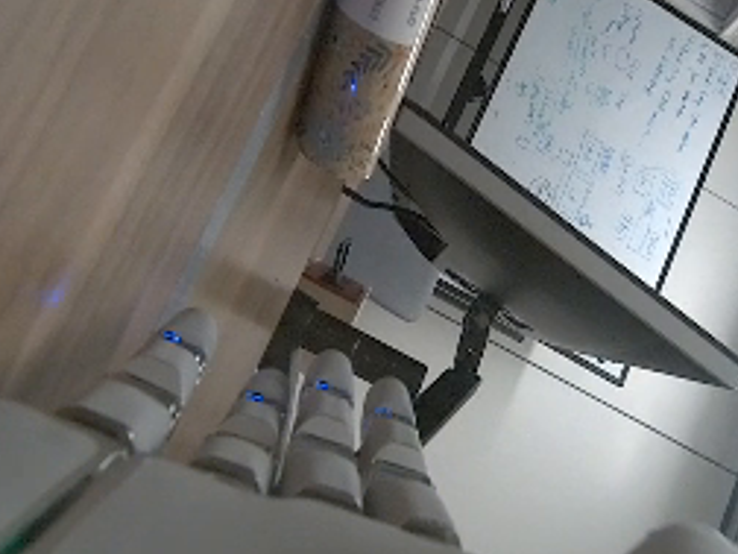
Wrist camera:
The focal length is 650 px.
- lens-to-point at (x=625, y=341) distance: 23.7 inches
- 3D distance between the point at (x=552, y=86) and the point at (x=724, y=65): 25.6 inches
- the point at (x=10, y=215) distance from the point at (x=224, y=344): 8.3 inches
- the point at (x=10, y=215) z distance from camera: 5.0 inches
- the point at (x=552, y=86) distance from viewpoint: 85.8 inches
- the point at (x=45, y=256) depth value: 5.7 inches
